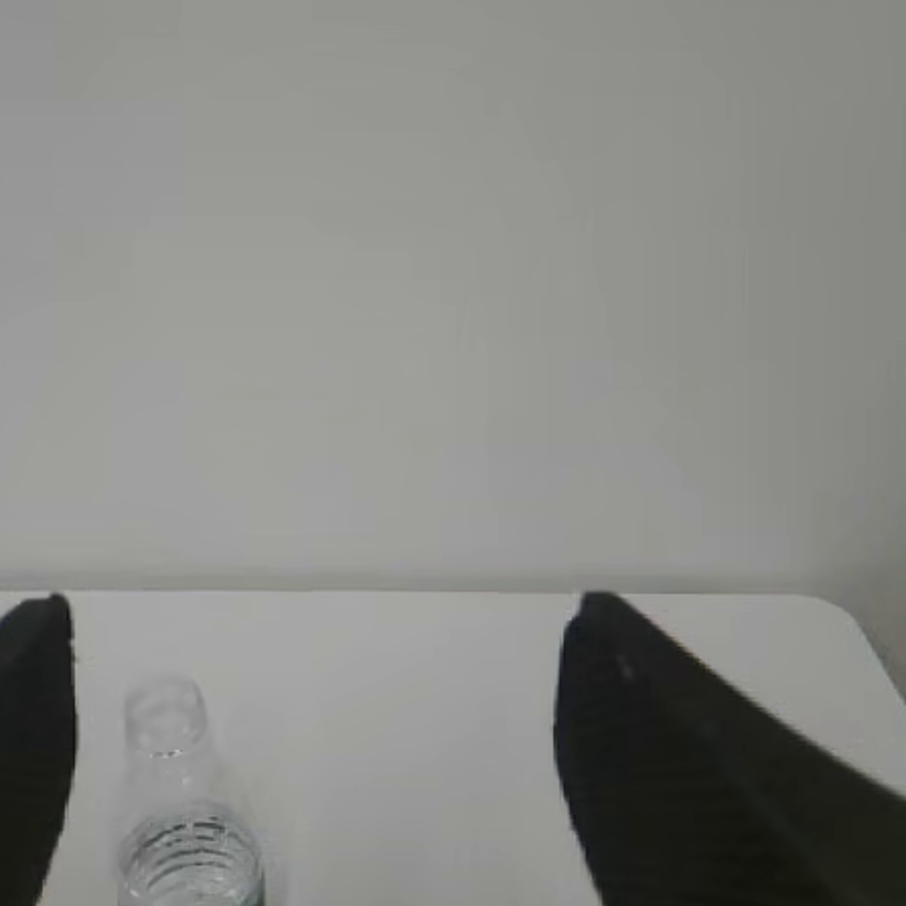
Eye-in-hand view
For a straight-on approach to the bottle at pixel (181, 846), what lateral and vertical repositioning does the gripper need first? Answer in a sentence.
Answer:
You point straight at the bottle at pixel (181, 846) after moving 1.8 inches left and 9.2 inches down.
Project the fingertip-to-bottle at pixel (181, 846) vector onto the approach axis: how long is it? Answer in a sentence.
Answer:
Along the gripper's pointing direction, the bottle at pixel (181, 846) lies ahead of the fingertips by 7.2 inches.
